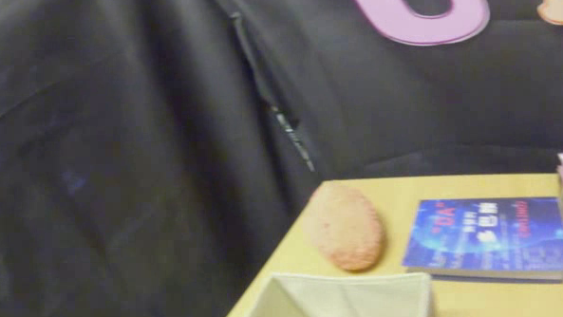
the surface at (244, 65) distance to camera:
34.7 in
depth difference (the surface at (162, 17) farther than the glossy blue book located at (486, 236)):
13.8 in
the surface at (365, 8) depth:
25.2 in
